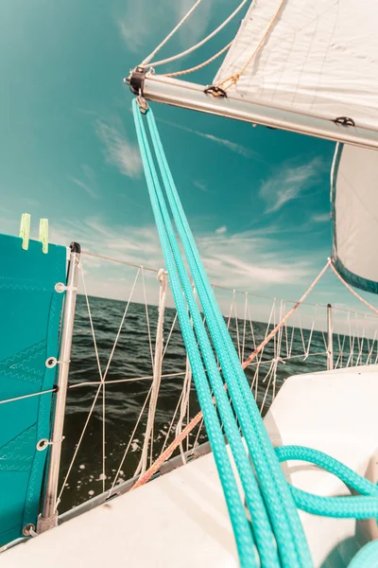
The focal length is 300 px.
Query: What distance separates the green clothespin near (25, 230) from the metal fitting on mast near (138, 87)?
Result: 0.610 m
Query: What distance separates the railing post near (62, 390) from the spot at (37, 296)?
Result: 0.211 m
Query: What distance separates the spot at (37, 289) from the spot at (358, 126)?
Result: 1.001 m
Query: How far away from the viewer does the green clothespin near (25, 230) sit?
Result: Estimated at 0.603 m.
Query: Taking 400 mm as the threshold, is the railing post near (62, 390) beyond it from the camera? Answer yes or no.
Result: Yes.
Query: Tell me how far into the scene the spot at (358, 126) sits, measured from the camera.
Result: Estimated at 0.918 m.
